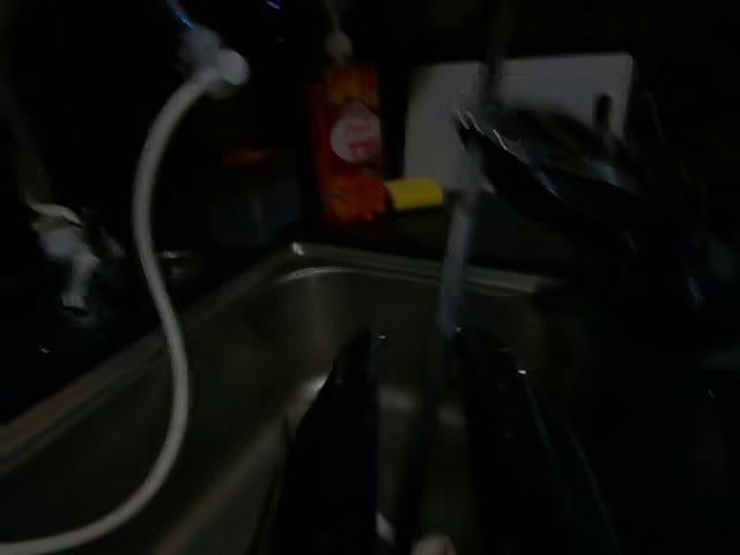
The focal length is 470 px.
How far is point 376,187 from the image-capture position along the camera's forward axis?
0.63 metres

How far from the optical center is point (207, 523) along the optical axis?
0.47 meters

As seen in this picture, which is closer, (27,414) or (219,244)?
(27,414)

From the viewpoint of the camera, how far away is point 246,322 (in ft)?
1.75

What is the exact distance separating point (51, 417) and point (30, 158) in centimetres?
20.8

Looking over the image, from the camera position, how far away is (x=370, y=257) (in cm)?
58.4

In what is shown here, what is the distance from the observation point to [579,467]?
0.07 meters

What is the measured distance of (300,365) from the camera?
0.61 meters

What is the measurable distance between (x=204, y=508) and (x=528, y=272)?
0.42 meters

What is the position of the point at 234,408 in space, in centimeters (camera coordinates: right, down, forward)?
(-15.3, 14.6, 52.2)

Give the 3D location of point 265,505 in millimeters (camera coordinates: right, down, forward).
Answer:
(-111, 241, 493)

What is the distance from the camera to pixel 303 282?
58.7cm

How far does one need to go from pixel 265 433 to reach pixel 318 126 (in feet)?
1.25

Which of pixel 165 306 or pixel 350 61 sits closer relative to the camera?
pixel 165 306

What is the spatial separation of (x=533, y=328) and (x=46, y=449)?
1.462 ft

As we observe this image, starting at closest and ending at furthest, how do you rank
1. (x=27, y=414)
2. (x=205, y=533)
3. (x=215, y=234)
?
(x=27, y=414), (x=205, y=533), (x=215, y=234)

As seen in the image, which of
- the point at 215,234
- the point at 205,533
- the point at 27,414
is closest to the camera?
the point at 27,414

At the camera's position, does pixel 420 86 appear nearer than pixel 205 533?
No

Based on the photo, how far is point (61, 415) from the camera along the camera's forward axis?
0.37m

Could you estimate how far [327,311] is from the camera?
59.7 cm

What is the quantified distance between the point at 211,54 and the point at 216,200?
19.4 centimetres

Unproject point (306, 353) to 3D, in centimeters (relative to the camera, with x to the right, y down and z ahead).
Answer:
(-8.3, 9.8, 60.8)

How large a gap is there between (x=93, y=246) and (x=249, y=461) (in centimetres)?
28.8
